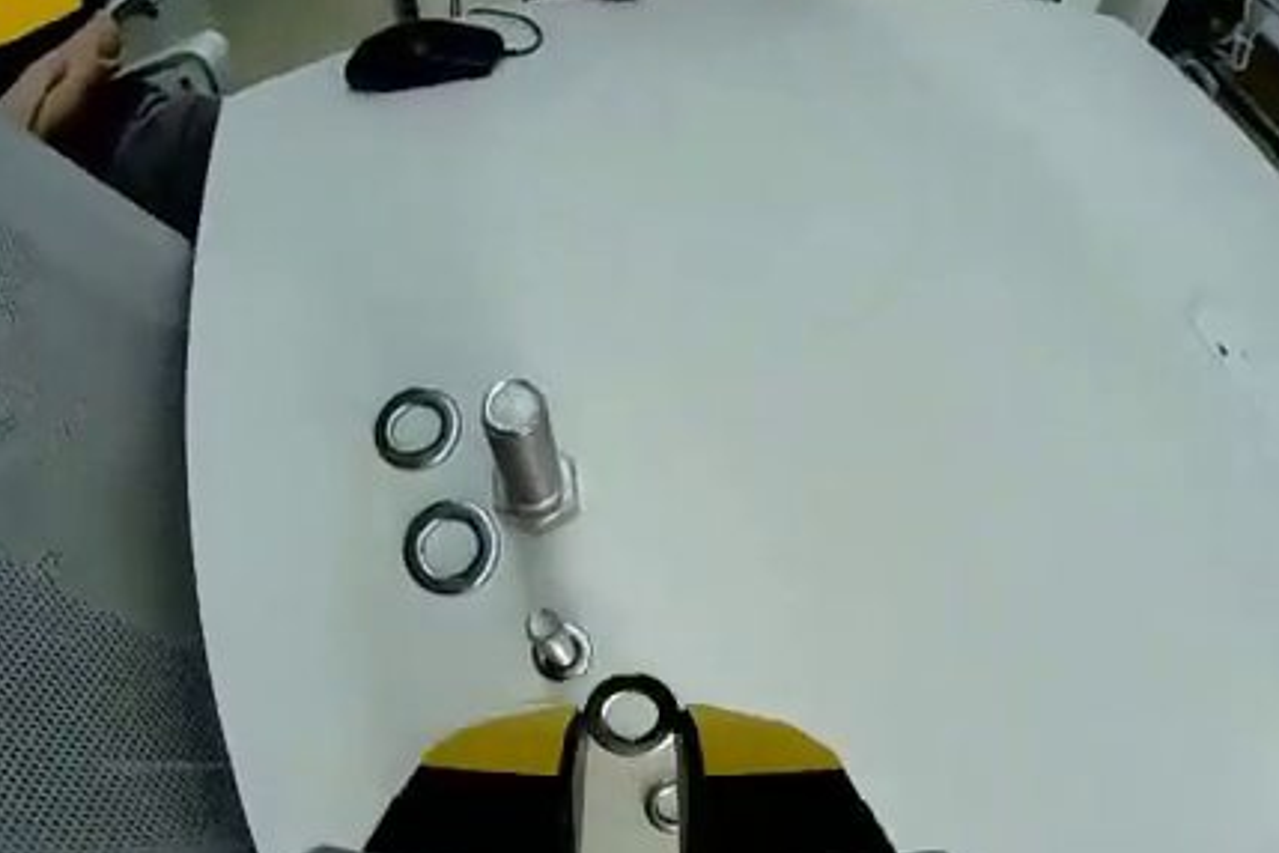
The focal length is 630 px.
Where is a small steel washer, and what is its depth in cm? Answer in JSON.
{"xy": [448, 514], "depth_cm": 23.3}
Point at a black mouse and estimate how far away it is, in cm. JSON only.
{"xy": [421, 52], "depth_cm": 35.0}
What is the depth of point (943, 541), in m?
0.23
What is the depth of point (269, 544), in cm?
22.9
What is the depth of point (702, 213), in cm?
30.5
